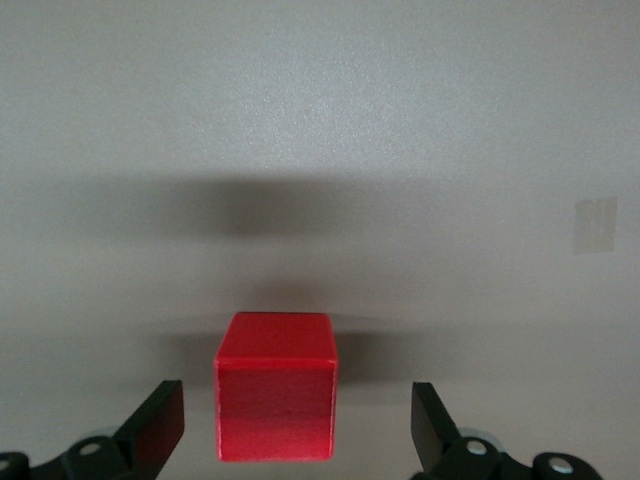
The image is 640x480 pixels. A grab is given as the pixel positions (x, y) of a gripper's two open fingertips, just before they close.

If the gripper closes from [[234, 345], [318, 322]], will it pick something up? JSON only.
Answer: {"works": false, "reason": "too_narrow"}

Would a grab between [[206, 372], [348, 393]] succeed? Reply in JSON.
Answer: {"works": true}

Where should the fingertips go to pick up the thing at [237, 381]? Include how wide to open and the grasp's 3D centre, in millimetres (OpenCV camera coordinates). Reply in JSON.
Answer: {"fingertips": [[204, 375], [352, 373]], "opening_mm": 74, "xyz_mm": [-22, 66, 195]}

